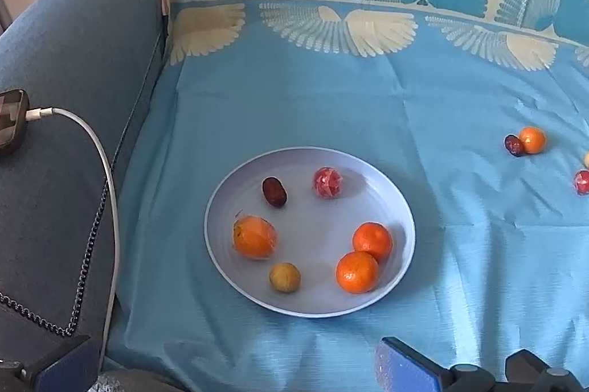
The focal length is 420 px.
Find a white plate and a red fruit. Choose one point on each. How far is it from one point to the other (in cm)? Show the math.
White plate: pixel (313, 228), depth ≈ 41.1 cm
Red fruit: pixel (585, 182), depth ≈ 39.6 cm
Offset across the image ≈ 36.6 cm
Depth offset = 41.1 − 39.6 = 1.5 cm
Distance = √(offset across the image² + depth offset²) = √(36.6² + 1.5²) = 36.6 cm
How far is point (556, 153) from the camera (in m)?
0.452
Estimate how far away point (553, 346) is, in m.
0.313
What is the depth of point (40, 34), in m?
0.402
